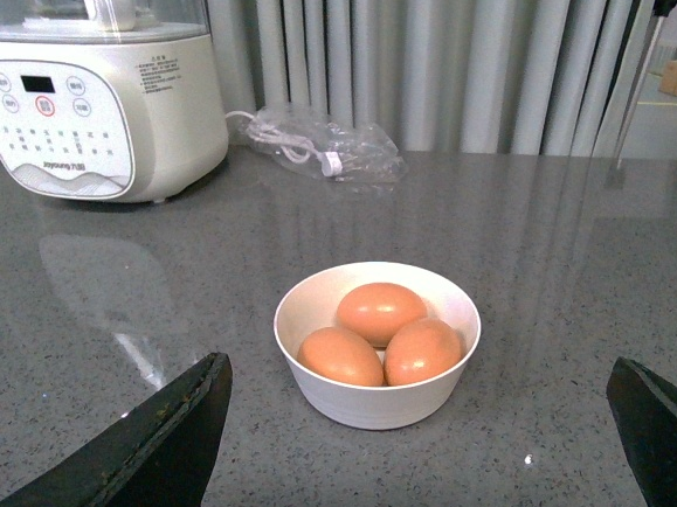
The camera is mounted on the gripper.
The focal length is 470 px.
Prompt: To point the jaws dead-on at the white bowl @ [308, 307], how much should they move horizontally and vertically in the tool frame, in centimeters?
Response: left 5.1cm, down 10.2cm

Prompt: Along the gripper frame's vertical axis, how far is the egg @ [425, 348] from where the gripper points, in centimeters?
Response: down 9.5cm

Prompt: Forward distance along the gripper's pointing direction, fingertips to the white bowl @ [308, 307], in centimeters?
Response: roughly 16.8cm

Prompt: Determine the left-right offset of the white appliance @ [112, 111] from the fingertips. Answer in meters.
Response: left 0.253m

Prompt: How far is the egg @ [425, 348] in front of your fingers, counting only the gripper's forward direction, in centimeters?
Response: roughly 12.0cm

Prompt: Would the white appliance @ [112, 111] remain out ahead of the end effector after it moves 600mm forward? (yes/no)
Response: no

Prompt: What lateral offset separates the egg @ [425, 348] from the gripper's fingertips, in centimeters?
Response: right 1.9cm

